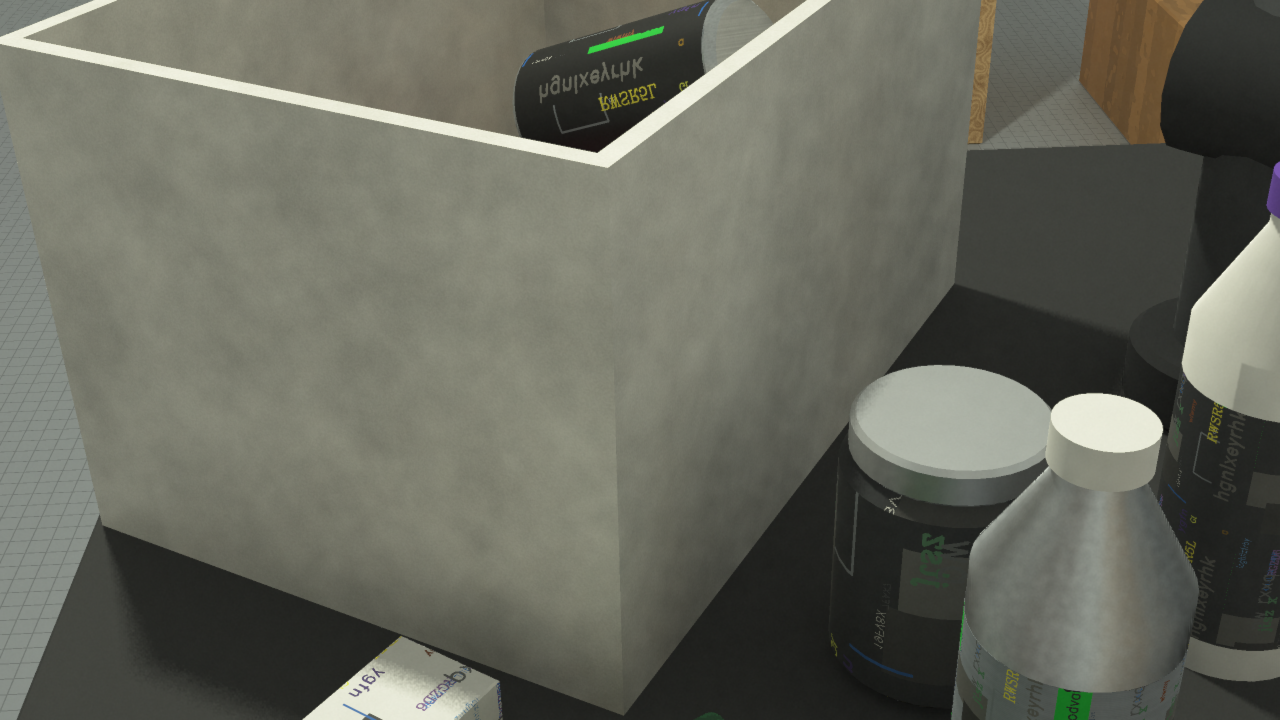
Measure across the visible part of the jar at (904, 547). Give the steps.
Real size ≈ 12.3 cm
Endpoints: (853, 675), (976, 369)
Size in pixels = √((976 - 853)² + (675 - 369)²) = 330 px
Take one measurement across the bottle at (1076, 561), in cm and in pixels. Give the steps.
Real size ≈ 6.3 cm
Endpoints: (971, 550), (1195, 575)
Size in pixels = √((1195 - 971)² + (575 - 550)²) = 225 px
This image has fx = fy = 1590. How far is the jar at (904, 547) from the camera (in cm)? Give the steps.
Distance = focal length × real size / size in pixels = 1590 × 12.3 / 330 = 59.3 cm
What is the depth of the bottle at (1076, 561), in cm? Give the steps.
Distance = focal length × real size / size in pixels = 1590 × 6.3 / 225 = 44.5 cm
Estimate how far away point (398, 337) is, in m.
0.55
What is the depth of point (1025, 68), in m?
3.72
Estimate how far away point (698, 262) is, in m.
0.55
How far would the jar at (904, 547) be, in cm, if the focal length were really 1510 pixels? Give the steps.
Distance = focal length × real size / size in pixels = 1510 × 12.3 / 330 = 56.3 cm
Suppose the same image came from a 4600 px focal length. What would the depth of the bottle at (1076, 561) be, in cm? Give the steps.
Distance = focal length × real size / size in pixels = 4600 × 6.3 / 225 = 128.8 cm
